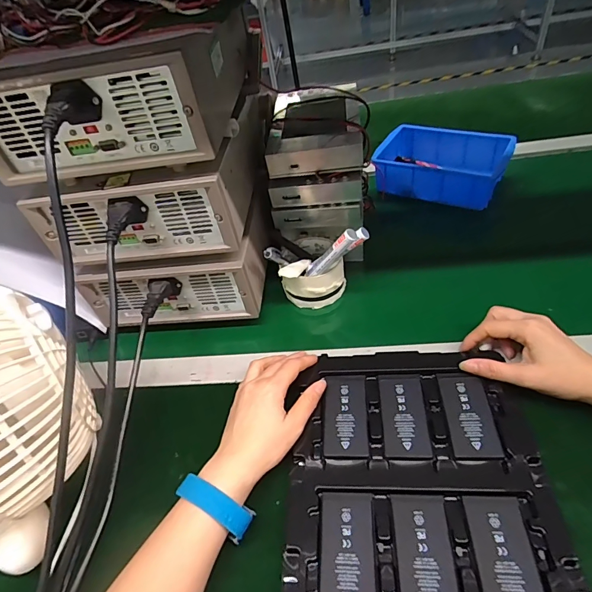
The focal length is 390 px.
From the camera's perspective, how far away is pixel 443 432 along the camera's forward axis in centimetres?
36.7

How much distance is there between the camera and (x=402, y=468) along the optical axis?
0.353 metres

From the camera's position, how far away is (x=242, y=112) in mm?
487

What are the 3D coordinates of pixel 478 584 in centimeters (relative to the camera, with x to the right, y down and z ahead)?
(13.5, 21.3, 28.8)

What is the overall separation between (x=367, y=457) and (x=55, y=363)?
28.1 centimetres

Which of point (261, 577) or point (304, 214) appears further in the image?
point (304, 214)

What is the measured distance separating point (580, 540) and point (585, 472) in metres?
0.055

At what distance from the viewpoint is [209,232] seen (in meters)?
0.417

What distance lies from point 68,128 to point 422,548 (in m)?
0.459

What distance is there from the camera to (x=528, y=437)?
14.01 inches

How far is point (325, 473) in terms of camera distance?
1.176 feet

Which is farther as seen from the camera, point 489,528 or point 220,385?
point 220,385

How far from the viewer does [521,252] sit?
2.512 feet

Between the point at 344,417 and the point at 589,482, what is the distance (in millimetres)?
215

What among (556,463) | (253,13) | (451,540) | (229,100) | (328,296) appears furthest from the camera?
(253,13)

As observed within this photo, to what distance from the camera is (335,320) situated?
0.561m

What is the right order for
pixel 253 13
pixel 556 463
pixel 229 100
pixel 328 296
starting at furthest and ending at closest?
pixel 253 13
pixel 328 296
pixel 229 100
pixel 556 463

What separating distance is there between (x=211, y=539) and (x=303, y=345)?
0.290 meters

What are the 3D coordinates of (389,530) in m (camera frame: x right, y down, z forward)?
(0.076, 0.192, 0.319)

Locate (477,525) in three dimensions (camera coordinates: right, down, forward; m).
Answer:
(0.145, 0.184, 0.312)

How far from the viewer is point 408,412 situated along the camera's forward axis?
38.5cm

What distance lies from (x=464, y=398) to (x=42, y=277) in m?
0.522

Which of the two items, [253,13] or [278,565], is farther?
[253,13]
